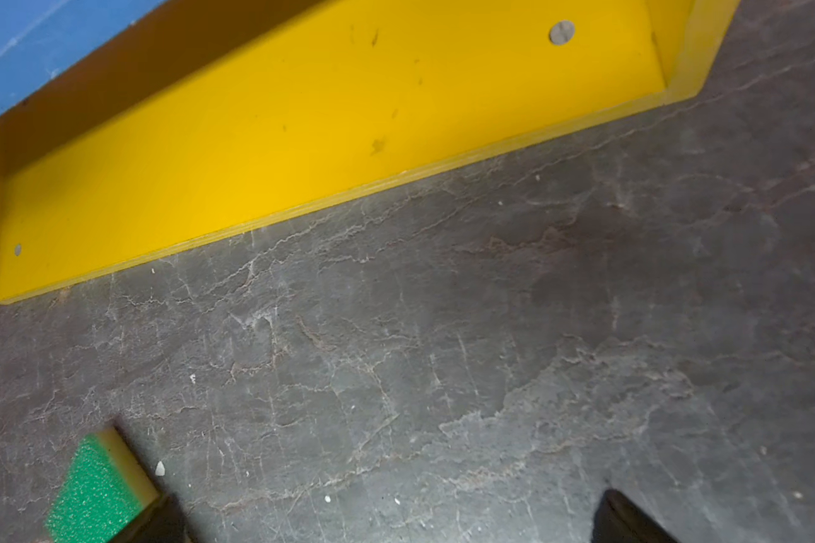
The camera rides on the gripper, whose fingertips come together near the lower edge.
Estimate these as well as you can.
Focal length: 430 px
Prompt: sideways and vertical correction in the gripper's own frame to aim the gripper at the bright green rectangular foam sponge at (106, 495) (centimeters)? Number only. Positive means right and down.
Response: -16.8, 13.5

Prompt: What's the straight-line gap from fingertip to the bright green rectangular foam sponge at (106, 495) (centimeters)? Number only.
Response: 24.3

